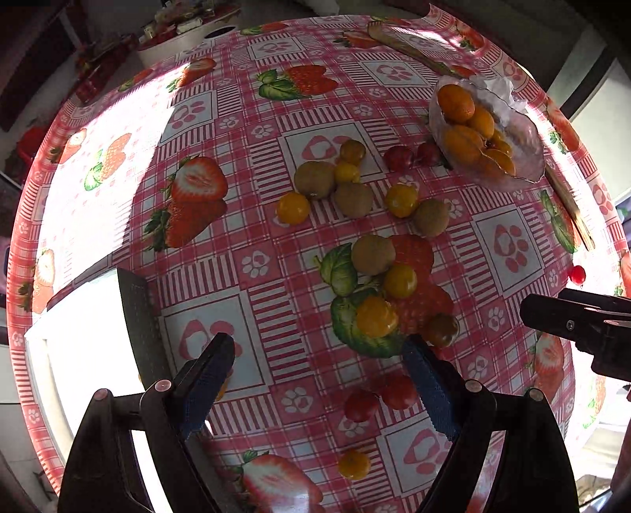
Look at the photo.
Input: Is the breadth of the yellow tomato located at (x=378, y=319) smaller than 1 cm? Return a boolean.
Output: False
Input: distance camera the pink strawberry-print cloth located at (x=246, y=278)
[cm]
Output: Around 15.7 cm.
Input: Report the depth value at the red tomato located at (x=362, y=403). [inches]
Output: Roughly 4.9 in.
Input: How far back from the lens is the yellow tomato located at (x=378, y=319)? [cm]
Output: Estimated at 13.1 cm.
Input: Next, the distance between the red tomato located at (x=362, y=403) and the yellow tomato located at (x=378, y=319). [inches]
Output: ~2.0 in
